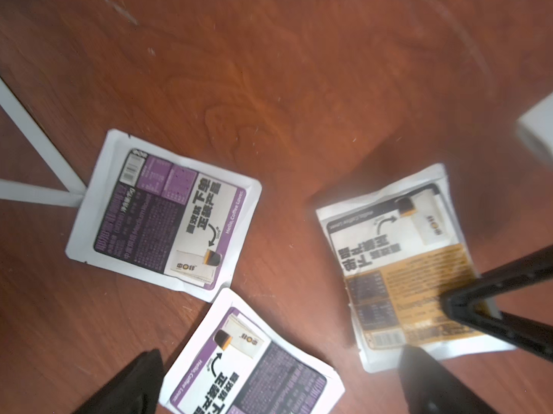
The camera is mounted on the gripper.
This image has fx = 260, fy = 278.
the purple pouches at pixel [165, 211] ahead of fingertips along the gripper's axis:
11.7cm
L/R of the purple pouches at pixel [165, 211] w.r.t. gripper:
Left
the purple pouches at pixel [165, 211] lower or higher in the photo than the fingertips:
Higher
